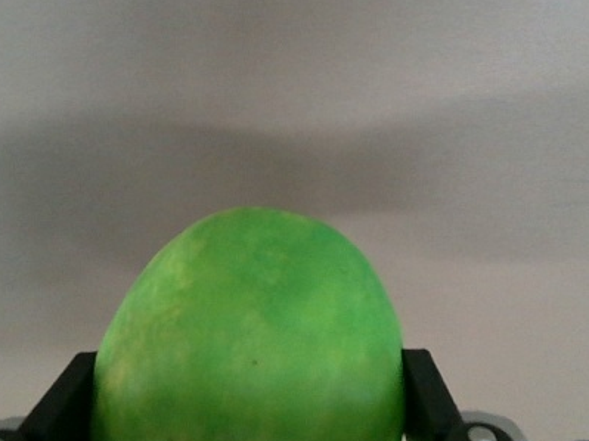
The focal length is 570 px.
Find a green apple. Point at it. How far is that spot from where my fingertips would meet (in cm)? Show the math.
Where the fingertips would meet: pixel (253, 366), depth ≈ 16.4 cm
Green apple: pixel (250, 363), depth ≈ 11.8 cm
Forward = object depth - fingertip depth = 11.8 - 16.4 = -4.6 cm
Right of the fingertips ≈ 0.2 cm
Down from the fingertips ≈ -1.7 cm
Distance = sqrt(forward^2 + right^2 + down^2) = sqrt((-4.6)^2 + 0.2^2 + (-1.7)^2) = 4.9 cm
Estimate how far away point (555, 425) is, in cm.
30.4
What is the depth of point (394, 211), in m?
0.24
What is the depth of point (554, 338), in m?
0.27
